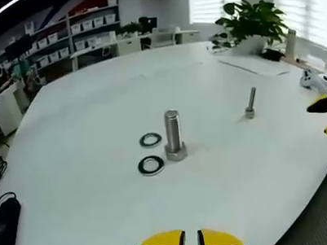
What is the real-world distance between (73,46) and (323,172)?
5264 mm

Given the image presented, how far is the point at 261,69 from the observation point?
602 mm

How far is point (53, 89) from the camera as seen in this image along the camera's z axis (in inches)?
28.46

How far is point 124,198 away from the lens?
0.194 metres

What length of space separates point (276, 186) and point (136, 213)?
178mm

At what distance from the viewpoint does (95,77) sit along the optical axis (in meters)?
0.708

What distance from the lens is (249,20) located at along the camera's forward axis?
2.455 ft

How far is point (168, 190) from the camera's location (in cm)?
19.8

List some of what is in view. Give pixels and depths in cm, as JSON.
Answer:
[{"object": "big upright bolt", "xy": [174, 135], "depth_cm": 22.0}, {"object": "table", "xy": [81, 200], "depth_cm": 19.8}]

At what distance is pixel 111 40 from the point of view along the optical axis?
2803mm

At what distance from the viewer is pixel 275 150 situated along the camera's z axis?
22.7 centimetres

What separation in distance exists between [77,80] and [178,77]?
0.507 meters

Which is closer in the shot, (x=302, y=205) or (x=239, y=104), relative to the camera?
(x=302, y=205)

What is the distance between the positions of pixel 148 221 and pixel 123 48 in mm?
2886

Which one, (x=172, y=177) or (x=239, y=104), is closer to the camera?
(x=172, y=177)

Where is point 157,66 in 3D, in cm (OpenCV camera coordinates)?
(-2.7, -22.3, 67.1)

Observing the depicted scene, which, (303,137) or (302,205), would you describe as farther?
(303,137)

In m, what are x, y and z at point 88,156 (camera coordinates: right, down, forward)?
(-0.130, 0.051, 0.272)
